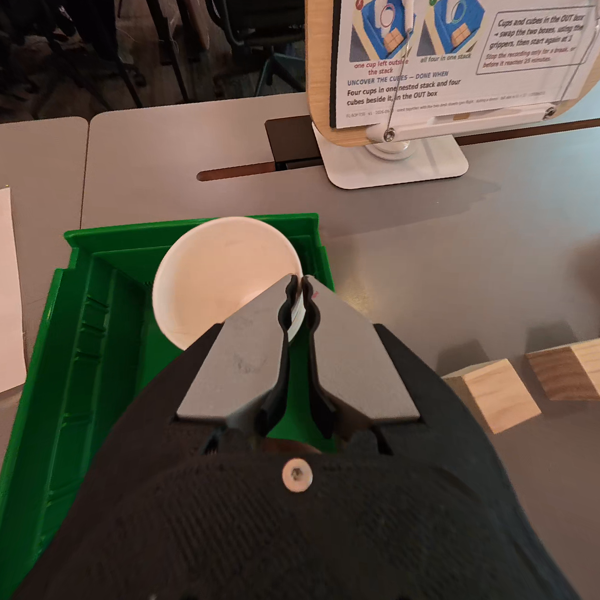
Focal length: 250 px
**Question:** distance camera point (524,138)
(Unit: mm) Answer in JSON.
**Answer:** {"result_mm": 430}

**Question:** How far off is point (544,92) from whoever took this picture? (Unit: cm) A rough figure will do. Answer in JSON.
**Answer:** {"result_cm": 27}

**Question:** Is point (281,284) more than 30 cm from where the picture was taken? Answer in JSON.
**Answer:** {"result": false}

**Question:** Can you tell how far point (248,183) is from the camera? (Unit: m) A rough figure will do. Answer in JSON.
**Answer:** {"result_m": 0.37}

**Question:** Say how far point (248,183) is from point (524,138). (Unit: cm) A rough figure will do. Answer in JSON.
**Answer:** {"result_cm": 48}

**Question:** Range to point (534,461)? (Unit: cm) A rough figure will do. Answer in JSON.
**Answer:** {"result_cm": 25}

